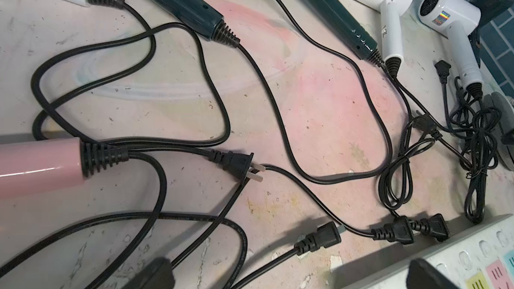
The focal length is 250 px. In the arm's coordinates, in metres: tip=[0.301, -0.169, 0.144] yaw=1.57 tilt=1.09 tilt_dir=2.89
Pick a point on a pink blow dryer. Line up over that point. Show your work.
Pink blow dryer: pixel (9, 171)
Going straight down, the gripper lands at: (221, 274)
Error right in the picture ≈ -0.140 m
Error up in the picture ≈ 0.048 m
Picture right, in the arm's axes = (cos(yaw), sin(yaw)) = (cos(1.57), sin(1.57)) = (0.001, 1.000)
Picture up, in the arm's axes = (-sin(yaw), cos(yaw)) = (-1.000, 0.001)
Move = error right × picture right + error up × picture up = -0.140 × (0.001, 1.000) + 0.048 × (-1.000, 0.001) = (-0.048, -0.140) m
Goal = tip + move = (0.301, -0.169) + (-0.048, -0.140) = (0.253, -0.309) m
Distance to move = √((-0.048)² + (-0.140)²) = 0.148 m
Lined up before the move (within 0.02 m)? 0.148 ≥ 0.02, so no
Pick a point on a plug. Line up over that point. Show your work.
Plug: pixel (324, 238)
Going straight down, the gripper lands at: (221, 274)
Error right in the picture ≈ 0.083 m
Error up in the picture ≈ 0.025 m
Picture right, in the arm's axes = (cos(yaw), sin(yaw)) = (cos(1.57), sin(1.57)) = (0.001, 1.000)
Picture up, in the arm's axes = (-sin(yaw), cos(yaw)) = (-1.000, 0.001)
Move = error right × picture right + error up × picture up = 0.083 × (0.001, 1.000) + 0.025 × (-1.000, 0.001) = (-0.025, 0.083) m
Goal = tip + move = (0.301, -0.169) + (-0.025, 0.083) = (0.276, -0.086) m
Distance to move = √((-0.025)² + 0.083²) = 0.087 m
Lined up before the move (within 0.02 m)? 0.087 ≥ 0.02, so no
